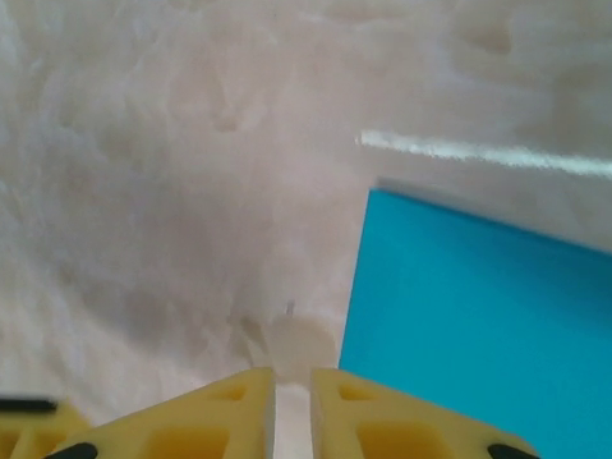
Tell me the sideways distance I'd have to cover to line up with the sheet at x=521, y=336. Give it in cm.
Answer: Right: 5.2 cm.
